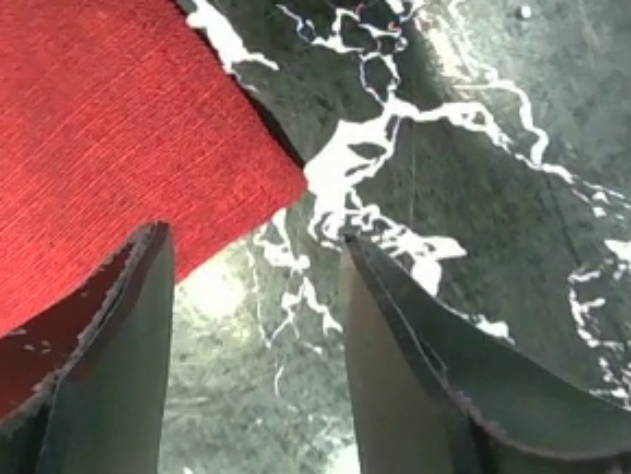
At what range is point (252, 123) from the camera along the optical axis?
185 millimetres

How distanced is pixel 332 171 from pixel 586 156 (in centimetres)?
5.5

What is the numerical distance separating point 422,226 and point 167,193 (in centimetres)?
5.9

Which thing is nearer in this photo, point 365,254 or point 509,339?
point 365,254

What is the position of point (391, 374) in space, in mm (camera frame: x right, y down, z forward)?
(8, 15, 96)

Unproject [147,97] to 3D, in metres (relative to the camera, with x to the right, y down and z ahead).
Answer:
(-0.036, -0.030, 0.182)

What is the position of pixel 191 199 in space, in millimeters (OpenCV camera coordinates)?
(-28, -9, 194)

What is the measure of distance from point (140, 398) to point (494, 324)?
0.364ft

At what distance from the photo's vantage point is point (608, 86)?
18.1 cm

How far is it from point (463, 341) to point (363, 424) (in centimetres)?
2.9

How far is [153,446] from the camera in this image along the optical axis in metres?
0.142

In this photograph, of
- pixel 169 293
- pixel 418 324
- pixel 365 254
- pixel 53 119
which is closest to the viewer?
pixel 418 324

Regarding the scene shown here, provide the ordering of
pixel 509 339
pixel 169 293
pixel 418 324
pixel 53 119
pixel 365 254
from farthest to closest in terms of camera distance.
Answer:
pixel 509 339
pixel 53 119
pixel 169 293
pixel 365 254
pixel 418 324

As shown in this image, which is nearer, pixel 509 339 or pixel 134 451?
pixel 134 451

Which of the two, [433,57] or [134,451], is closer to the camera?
[134,451]

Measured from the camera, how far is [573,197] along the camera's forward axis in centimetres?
19.4

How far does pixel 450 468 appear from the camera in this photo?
0.069m

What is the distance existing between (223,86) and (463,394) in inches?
4.44

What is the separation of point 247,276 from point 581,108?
0.276 ft

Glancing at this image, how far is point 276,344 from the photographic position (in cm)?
21.5

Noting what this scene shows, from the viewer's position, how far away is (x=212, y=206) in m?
0.195

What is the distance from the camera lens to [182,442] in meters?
0.231

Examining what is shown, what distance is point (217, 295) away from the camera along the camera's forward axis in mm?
208
